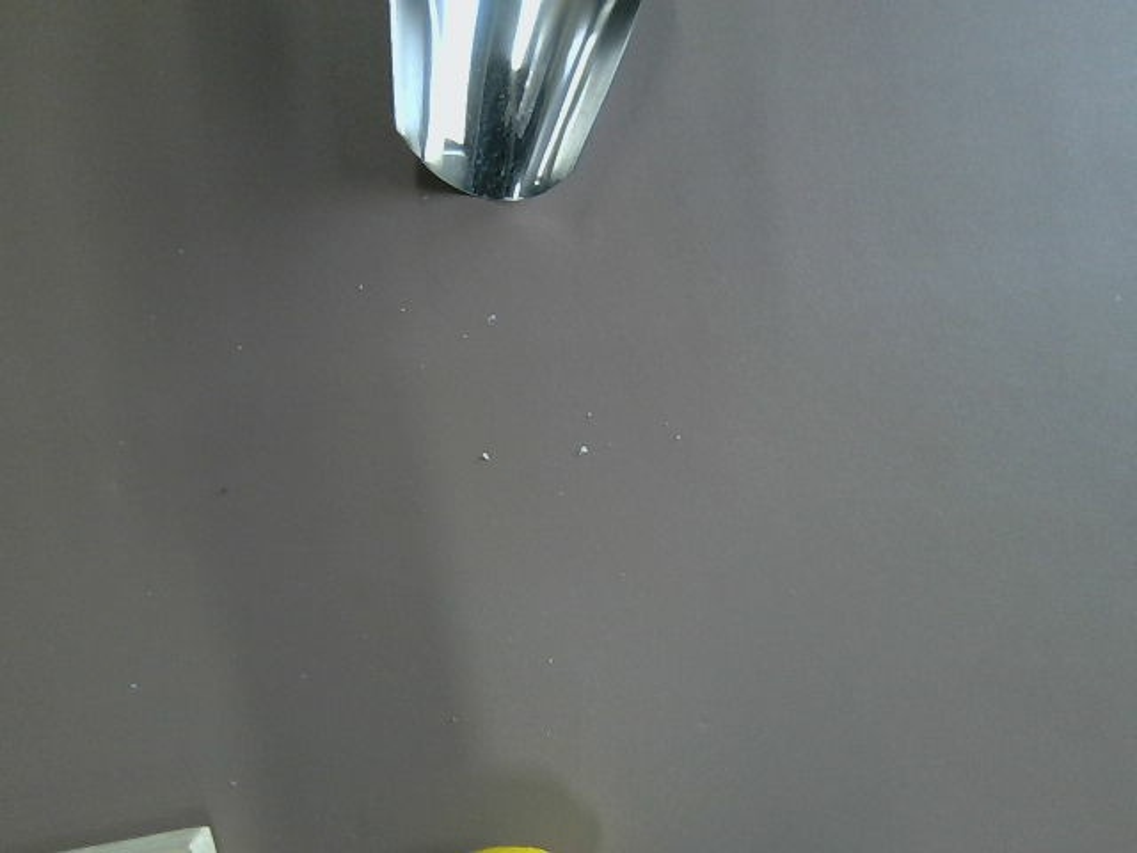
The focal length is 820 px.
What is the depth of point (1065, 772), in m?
0.340
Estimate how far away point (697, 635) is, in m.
0.335
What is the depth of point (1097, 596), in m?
0.335
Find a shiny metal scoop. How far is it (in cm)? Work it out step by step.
Pixel: (507, 91)
Edge pixels: (393, 100), (603, 100)
Apparent span = 603 − 393 = 210 px
True span ≈ 7.7 cm
Distance from the camera = focal length × true span / apparent span = 820 × 7.7 / 210 = 30.1 cm
